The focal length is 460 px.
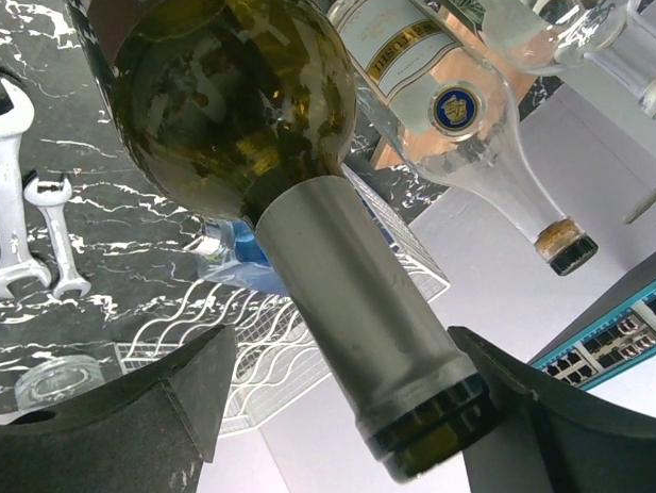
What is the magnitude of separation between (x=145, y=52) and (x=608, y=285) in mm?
657

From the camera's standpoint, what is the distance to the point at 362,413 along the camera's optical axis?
96 millimetres

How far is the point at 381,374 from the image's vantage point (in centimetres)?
9.4

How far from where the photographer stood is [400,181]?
634mm

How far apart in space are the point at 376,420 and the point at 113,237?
0.410 metres

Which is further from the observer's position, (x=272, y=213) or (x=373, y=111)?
(x=373, y=111)

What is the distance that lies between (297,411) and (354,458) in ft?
0.465

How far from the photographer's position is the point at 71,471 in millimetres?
62

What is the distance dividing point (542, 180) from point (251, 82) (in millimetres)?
646

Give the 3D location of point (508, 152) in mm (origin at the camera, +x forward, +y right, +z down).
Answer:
(299, 118, -61)

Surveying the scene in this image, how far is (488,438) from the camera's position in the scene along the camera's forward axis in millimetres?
96

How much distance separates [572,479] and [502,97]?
28.0 centimetres

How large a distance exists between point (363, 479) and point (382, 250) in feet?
2.623

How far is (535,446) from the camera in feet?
0.246

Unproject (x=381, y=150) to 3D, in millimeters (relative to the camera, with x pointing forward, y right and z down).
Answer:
(533, 62, -111)

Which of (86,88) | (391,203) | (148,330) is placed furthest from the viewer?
(391,203)

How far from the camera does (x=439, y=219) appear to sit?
754mm

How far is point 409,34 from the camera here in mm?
314

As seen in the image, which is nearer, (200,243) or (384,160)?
(200,243)

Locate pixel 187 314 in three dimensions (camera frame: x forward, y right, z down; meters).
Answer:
(0.643, -0.195, 0.095)

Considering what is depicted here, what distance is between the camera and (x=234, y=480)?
80.2 centimetres

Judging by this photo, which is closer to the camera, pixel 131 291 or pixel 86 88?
pixel 86 88

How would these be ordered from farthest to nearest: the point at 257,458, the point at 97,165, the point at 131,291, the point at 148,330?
the point at 257,458 → the point at 148,330 → the point at 131,291 → the point at 97,165
